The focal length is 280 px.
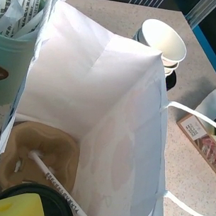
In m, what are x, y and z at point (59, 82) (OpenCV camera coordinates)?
(-0.055, -0.029, 0.322)

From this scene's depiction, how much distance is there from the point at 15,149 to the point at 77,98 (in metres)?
0.120

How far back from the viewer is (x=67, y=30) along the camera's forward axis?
25.9cm

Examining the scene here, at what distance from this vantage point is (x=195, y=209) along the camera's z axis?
1.735ft

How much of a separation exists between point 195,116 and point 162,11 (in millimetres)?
406

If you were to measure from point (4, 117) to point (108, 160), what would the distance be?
0.212 metres

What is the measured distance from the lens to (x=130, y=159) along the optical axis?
262mm

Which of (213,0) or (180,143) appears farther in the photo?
(213,0)

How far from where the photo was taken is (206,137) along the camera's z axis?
0.581 m

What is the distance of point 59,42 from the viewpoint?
273 mm

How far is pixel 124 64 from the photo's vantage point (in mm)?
281

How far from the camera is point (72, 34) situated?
0.860 feet

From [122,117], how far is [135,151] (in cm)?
6.6

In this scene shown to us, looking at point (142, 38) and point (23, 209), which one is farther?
point (142, 38)

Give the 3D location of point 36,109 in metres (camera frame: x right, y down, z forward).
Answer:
(-0.095, 0.002, 0.384)

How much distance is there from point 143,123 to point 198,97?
1.642ft

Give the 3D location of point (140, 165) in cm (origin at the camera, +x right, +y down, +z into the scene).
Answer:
(2.9, 5.0, 23.8)

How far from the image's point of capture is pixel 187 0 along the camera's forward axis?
84.8 cm

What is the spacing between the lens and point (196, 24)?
3.017ft

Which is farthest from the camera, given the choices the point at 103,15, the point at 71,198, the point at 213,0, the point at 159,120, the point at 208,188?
the point at 213,0

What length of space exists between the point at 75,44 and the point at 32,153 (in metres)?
0.212

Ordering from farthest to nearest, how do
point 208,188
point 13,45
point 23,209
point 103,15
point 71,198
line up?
point 103,15 → point 208,188 → point 13,45 → point 71,198 → point 23,209

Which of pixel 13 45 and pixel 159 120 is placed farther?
pixel 13 45
